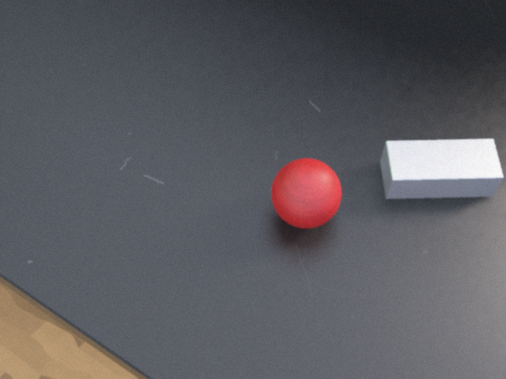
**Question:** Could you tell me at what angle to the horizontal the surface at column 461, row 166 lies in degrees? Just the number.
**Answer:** 0

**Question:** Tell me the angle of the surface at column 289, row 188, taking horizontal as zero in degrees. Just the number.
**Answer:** 38

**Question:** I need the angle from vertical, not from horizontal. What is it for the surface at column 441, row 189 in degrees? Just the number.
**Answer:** 0

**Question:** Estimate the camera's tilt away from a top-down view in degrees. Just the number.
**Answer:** 32

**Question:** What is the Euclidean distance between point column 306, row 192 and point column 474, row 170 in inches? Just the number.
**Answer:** 6

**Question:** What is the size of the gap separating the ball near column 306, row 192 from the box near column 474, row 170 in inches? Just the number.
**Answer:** 2

